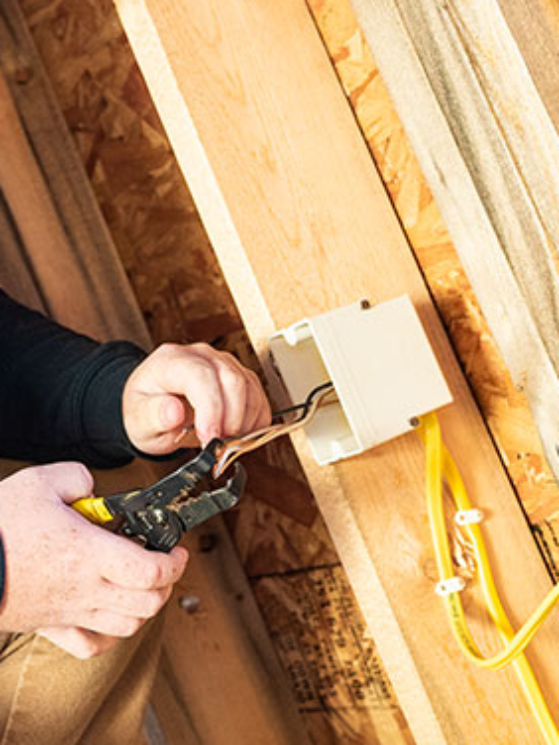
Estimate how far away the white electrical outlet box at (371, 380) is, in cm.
144.2
